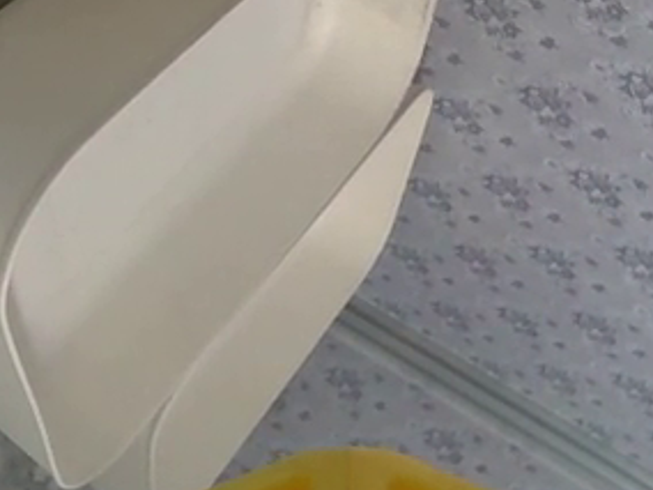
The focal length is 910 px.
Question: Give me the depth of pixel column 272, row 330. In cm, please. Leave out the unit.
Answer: 82.3

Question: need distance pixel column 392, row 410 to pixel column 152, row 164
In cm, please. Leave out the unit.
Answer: 60.1

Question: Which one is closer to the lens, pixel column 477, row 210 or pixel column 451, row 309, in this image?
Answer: pixel column 477, row 210

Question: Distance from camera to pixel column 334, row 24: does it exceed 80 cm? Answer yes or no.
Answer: no

